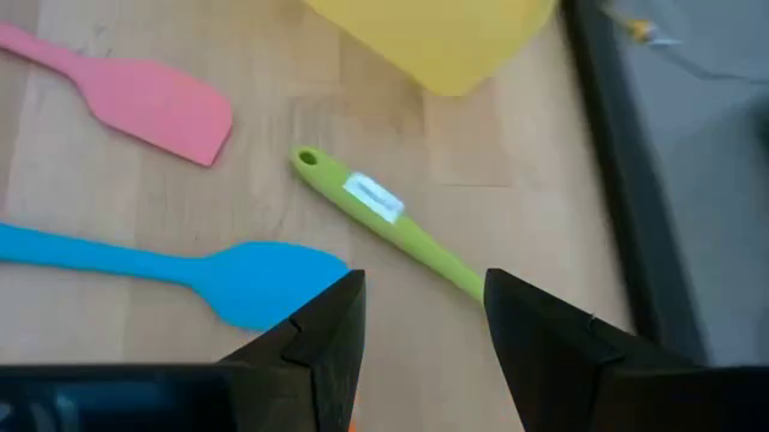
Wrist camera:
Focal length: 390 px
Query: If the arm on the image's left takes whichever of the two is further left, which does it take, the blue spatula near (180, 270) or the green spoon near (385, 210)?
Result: The blue spatula
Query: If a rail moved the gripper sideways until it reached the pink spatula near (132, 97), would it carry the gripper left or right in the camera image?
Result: Left
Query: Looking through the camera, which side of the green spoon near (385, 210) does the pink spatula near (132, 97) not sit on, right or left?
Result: Right
